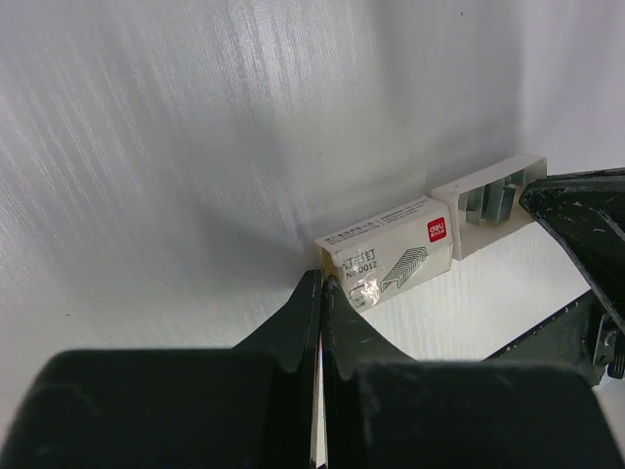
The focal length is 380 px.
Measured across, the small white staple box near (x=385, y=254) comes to 0.030 metres.
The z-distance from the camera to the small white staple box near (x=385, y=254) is 0.137 metres.
